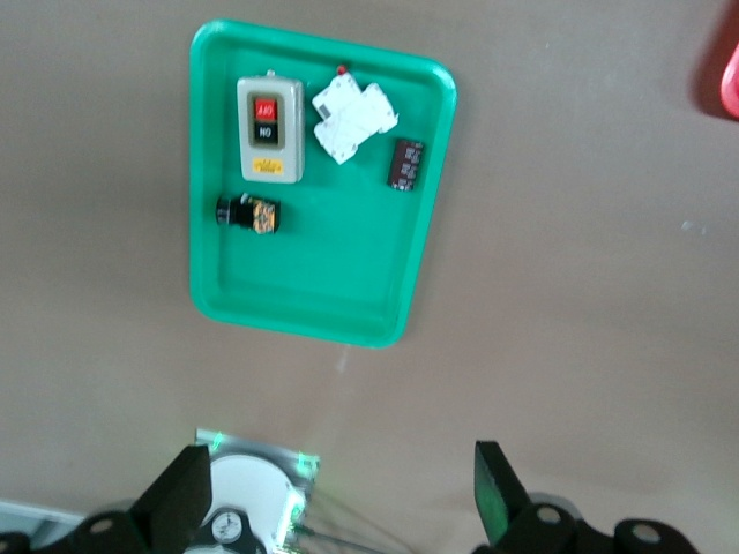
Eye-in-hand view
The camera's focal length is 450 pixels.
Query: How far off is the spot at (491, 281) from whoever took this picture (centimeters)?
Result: Approx. 54.6 cm
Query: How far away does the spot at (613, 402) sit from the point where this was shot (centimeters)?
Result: Approx. 61.7 cm
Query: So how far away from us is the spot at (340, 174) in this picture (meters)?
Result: Approx. 0.499 m
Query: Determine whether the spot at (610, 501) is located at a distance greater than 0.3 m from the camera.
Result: Yep
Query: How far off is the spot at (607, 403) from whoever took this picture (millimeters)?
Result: Approx. 618 mm
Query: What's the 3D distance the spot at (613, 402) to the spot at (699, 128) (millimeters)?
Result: Approx. 362 mm
